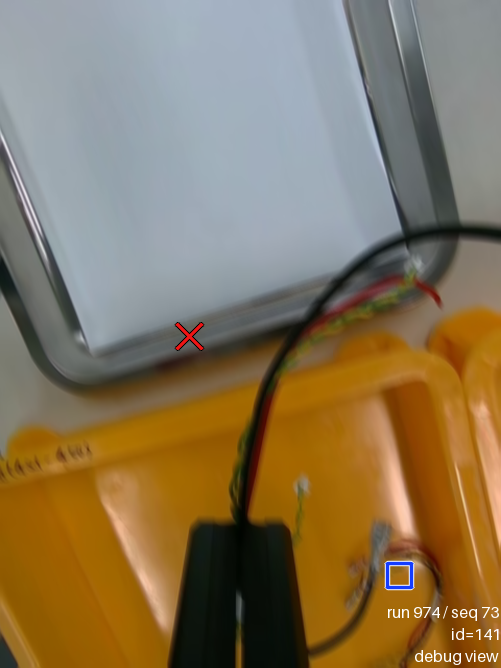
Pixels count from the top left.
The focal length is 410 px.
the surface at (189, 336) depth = 25.8 centimeters
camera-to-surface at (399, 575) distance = 30.3 centimeters
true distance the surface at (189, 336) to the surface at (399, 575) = 23.7 centimeters
